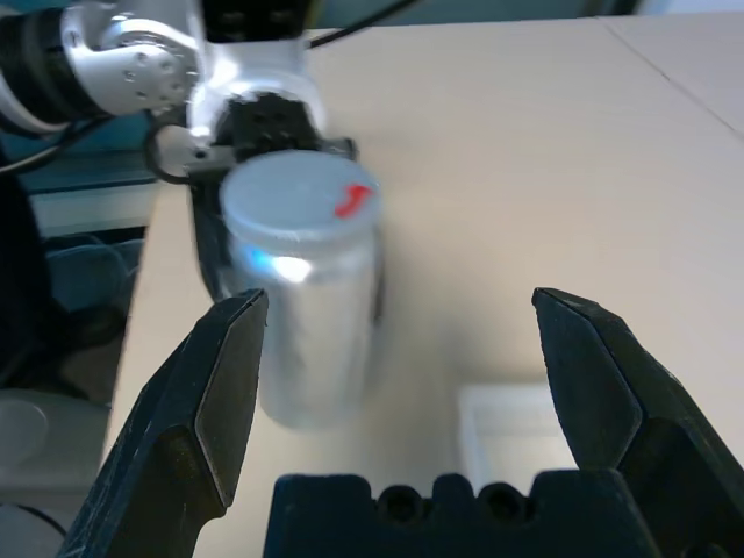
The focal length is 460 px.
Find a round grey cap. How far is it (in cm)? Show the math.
Position in the image: (287, 200)
Endpoints: (222, 207), (378, 191)
Apparent span = sqrt((378 - 222)^2 + (207 - 191)^2) = 157 px
True span: about 4.8 cm
Depth = focal length * true span / apparent span = 460 * 4.8 / 157 = 14.1 cm
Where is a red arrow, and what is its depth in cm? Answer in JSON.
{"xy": [357, 192], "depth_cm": 14.2}
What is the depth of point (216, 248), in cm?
17.0
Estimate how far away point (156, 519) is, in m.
0.073
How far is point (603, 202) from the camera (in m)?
0.404
